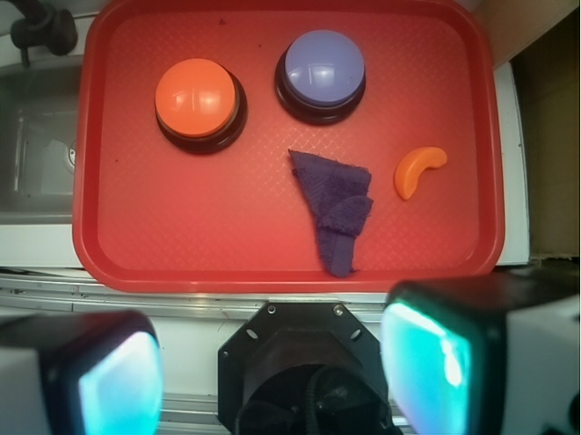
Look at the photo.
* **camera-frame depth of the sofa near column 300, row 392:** sofa not visible
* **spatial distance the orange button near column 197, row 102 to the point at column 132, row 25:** 0.14 m
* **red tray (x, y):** column 181, row 245
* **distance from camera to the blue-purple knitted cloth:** 0.28 m
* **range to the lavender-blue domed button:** 0.26 m
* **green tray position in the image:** no green tray in view
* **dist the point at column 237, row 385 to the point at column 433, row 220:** 0.25 m
